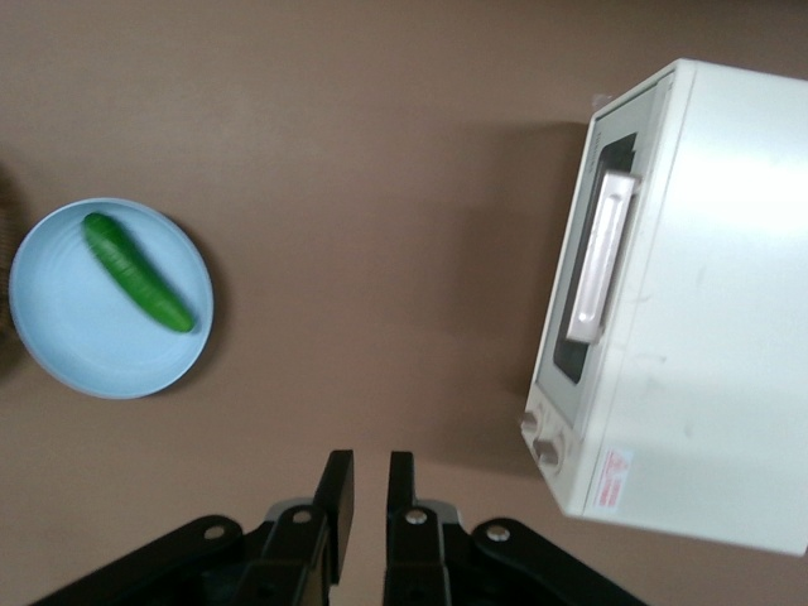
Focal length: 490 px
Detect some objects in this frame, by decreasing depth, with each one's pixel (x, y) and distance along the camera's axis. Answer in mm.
light blue plate: [68, 313], 564 mm
brown woven basket: [9, 212], 555 mm
green cucumber: [106, 239], 521 mm
white toaster oven: [668, 393], 377 mm

